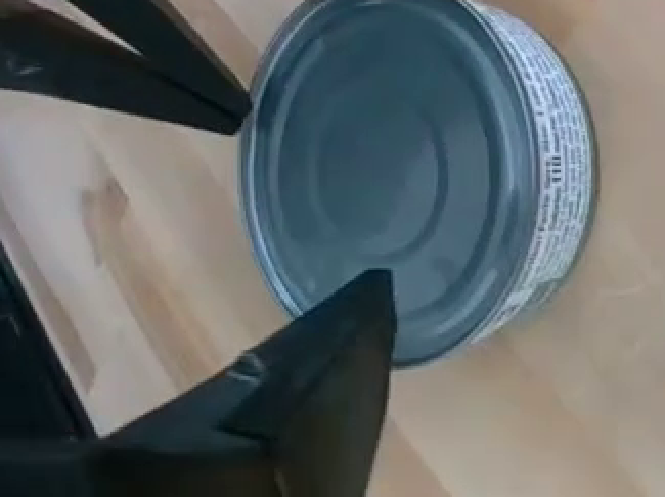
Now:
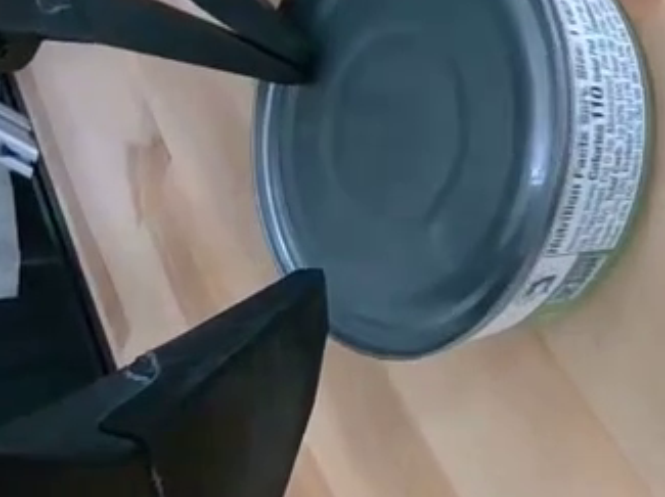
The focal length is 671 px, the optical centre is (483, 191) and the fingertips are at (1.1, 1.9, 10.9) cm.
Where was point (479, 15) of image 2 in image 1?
[447, 71]
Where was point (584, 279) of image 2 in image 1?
[548, 288]
